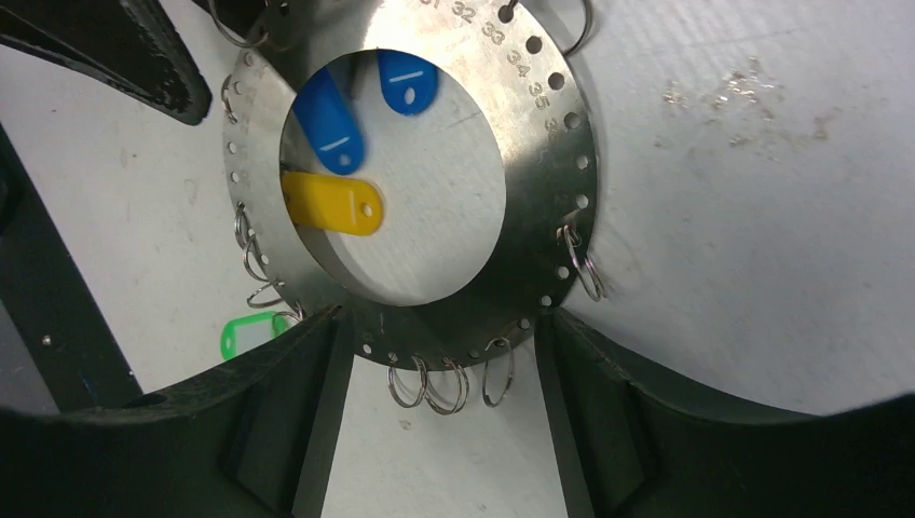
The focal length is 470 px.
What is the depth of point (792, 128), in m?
0.110
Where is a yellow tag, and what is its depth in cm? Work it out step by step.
Location: (337, 206)
Edge pixels: (328, 230), (335, 176)
Size in the image = sqrt((335 - 328)**2 + (230 - 176)**2) = 54 px
True size ~ 2.1 cm
Distance = focal length * true size / size in the image = 470 * 2.1 / 54 = 18.3 cm
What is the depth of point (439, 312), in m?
0.165
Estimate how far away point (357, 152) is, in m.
0.171
